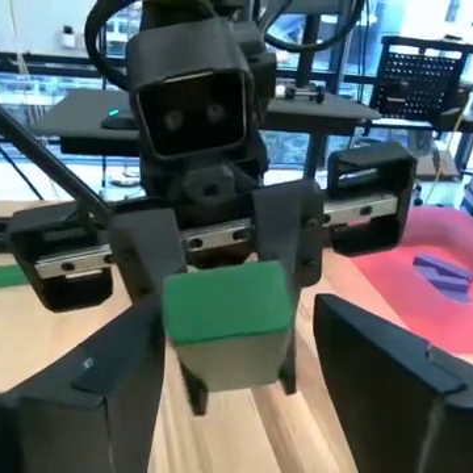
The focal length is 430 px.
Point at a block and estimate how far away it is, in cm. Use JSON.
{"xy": [226, 304], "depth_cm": 8.5}
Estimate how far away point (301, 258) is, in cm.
19.2
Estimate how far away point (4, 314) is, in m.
0.434
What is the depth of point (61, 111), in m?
1.035
